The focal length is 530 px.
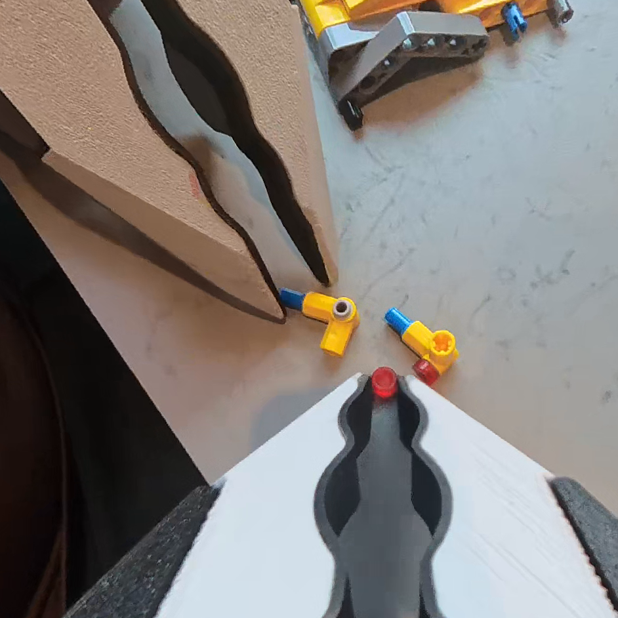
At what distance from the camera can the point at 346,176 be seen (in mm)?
180

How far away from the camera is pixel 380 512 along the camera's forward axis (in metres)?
0.139

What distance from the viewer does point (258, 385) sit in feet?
0.525

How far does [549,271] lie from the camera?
15.6cm

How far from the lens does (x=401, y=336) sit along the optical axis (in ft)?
0.500

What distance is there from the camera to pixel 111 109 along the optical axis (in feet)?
0.428

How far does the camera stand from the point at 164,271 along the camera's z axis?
0.180 m

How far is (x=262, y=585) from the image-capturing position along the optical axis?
71 millimetres
